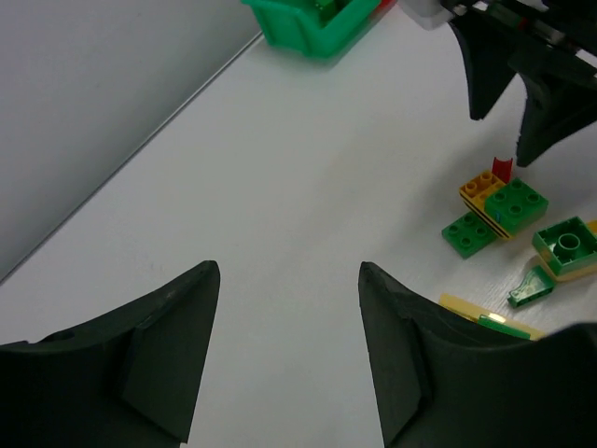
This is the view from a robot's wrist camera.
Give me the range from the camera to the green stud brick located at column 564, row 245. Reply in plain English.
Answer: About 262 millimeters from the camera.
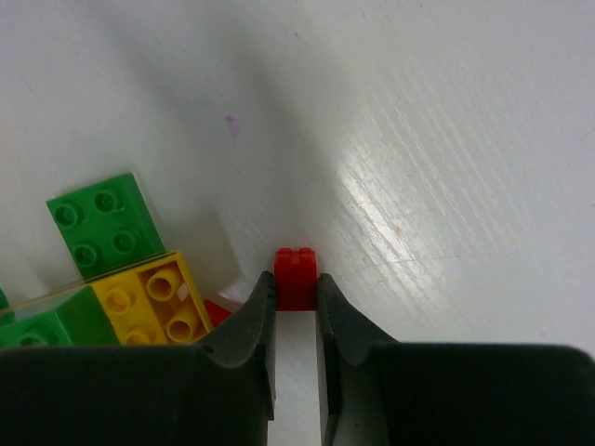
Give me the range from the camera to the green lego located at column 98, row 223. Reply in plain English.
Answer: About 136 millimeters from the camera.
